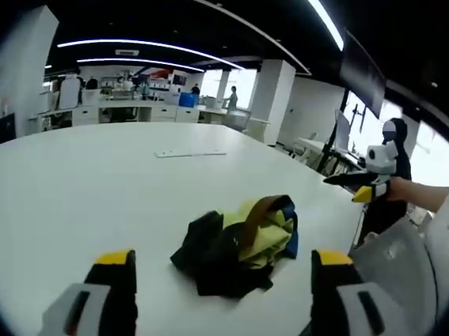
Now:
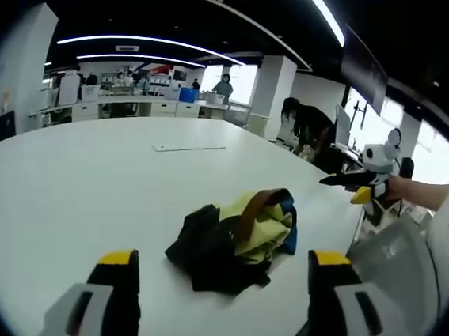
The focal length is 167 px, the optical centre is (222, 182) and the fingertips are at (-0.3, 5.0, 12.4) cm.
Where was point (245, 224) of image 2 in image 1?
[248, 230]
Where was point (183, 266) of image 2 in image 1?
[188, 271]
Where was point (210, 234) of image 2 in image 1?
[214, 240]
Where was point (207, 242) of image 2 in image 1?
[211, 248]
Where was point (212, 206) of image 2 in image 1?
[216, 213]
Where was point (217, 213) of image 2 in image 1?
[220, 219]
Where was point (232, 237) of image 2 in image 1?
[237, 243]
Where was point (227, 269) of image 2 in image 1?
[231, 274]
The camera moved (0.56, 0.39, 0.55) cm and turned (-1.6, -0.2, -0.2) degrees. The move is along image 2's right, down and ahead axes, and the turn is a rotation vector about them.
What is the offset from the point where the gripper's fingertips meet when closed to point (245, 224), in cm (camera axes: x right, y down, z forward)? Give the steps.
Same point in image 1: (248, 230)
Lens distortion: small
Without the rotation = (248, 230) rotated by (1.6, 0.2, 0.2) degrees = (248, 225)
Parallax in x = 248 - 245 = 3 px, too small to triangulate
Depth by eye ~ 20.4 cm
Right of the camera ~ 2.9 cm
Down from the camera ~ 5.3 cm
Offset = (right, down, depth) - fingertips = (2.9, 5.3, 20.4) - (-0.3, 5.0, 12.4) = (3.2, 0.3, 8.0) cm
If I closed now, would that point be between the fingertips? no
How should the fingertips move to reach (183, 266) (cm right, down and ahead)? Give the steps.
Same point in image 1: (188, 271)
Lens distortion: too large to triangulate
Depth by eye ~ 19.8 cm
Right of the camera ~ -5.1 cm
Down from the camera ~ 11.2 cm
Offset = (right, down, depth) - fingertips = (-5.1, 11.2, 19.8) - (-0.3, 5.0, 12.4) = (-4.8, 6.2, 7.4) cm
If I closed now, would that point be between the fingertips? no
